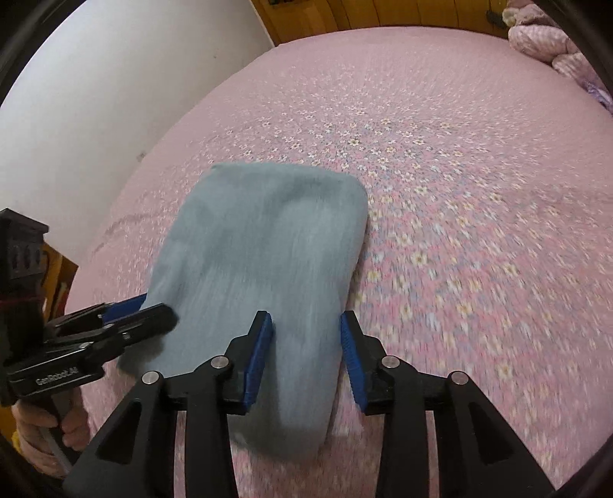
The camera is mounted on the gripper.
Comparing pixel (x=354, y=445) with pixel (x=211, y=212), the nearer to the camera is pixel (x=354, y=445).
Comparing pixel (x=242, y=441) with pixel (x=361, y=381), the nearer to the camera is pixel (x=361, y=381).
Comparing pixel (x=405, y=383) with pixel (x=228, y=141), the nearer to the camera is pixel (x=405, y=383).
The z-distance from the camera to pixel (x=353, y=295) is 0.12 m.
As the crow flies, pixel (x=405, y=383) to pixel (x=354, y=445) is 0.06 m.
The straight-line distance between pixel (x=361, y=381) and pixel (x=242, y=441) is 0.08 m.
